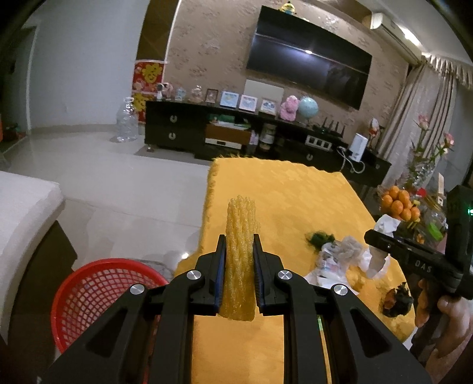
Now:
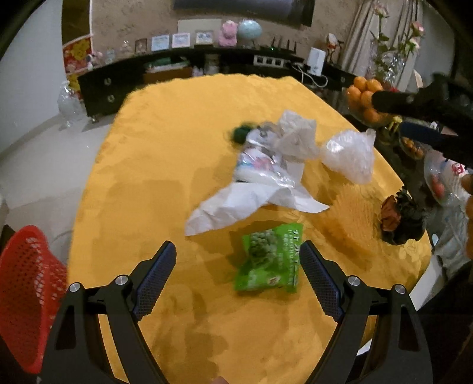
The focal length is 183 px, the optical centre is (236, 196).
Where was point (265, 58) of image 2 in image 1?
[316, 139]
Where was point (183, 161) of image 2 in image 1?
[279, 250]
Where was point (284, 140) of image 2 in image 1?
[344, 254]
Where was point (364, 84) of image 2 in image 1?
[396, 194]
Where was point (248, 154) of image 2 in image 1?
[328, 261]
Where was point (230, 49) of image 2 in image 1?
[288, 124]
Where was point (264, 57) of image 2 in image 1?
[315, 138]
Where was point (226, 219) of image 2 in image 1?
hidden
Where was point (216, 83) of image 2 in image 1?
[286, 171]
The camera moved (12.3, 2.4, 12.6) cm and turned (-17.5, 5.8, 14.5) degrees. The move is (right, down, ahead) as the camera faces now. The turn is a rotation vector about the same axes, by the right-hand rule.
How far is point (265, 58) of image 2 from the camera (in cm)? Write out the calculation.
In image 1: (316, 139)
Lens distortion: too large to triangulate
Depth by eye: about 102.2 cm
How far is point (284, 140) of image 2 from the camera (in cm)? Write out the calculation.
In image 1: (344, 254)
Lens distortion: too large to triangulate
Depth by eye: about 17.6 cm
